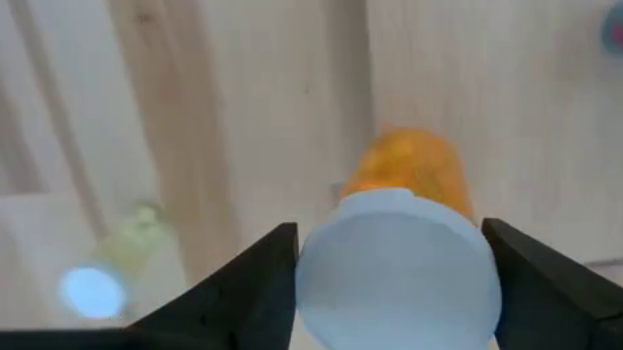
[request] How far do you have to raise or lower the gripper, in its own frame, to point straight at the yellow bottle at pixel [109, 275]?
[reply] 50 millimetres down
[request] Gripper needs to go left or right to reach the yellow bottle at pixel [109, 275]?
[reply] Left
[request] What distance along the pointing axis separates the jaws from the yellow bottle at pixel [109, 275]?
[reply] Roughly 57 millimetres
